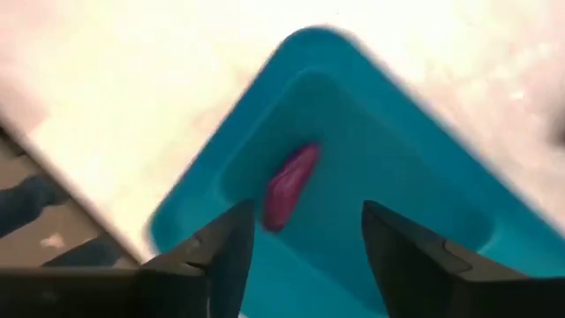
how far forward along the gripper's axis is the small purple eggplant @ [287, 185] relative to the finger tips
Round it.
0.06 m

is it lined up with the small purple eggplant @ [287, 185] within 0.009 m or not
no

